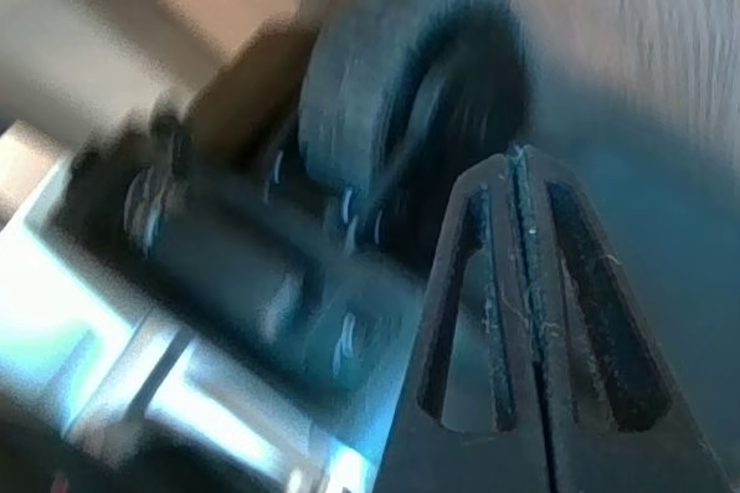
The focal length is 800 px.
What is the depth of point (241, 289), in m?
0.369
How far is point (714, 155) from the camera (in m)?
0.467
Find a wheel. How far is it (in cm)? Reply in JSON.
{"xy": [428, 18], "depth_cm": 39.3}
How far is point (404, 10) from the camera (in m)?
0.398
